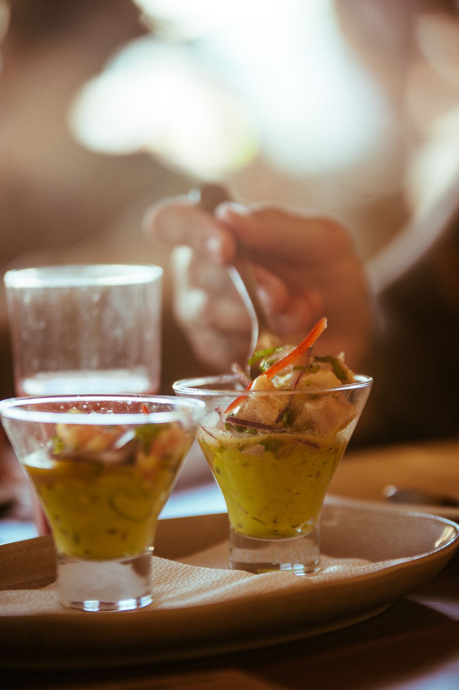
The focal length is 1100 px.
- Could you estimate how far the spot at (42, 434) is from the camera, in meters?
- About 0.366 m
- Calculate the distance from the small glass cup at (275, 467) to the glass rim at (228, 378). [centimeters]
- About 5.2 cm
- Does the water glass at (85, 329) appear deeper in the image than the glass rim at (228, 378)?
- Yes
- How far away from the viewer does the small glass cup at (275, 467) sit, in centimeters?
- About 40.9 cm
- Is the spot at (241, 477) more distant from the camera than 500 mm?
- No
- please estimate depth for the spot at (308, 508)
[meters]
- About 0.419 m
